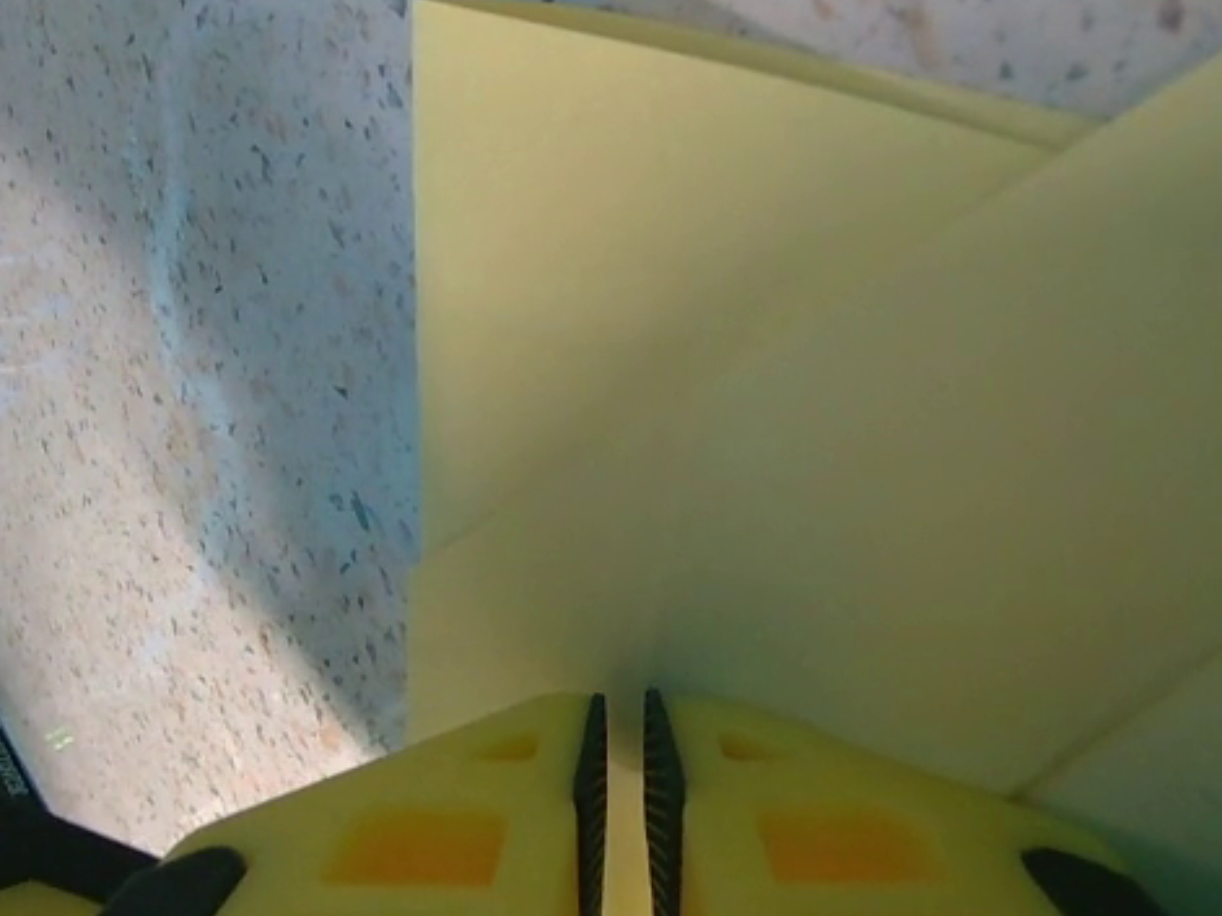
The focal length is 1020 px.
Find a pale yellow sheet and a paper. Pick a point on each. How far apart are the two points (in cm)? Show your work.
Pale yellow sheet: at (1062, 452), depth ≈ 5.8 cm
Paper: at (636, 193), depth ≈ 7.6 cm
Offset across the image ≈ 3.0 cm
Depth offset = 7.6 − 5.8 = 1.8 cm
Total distance = √(offset across the image² + depth offset²) = √(3.0² + 1.8²) = 3.5 cm
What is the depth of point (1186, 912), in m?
0.062
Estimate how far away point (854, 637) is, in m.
0.072
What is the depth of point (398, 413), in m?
0.118
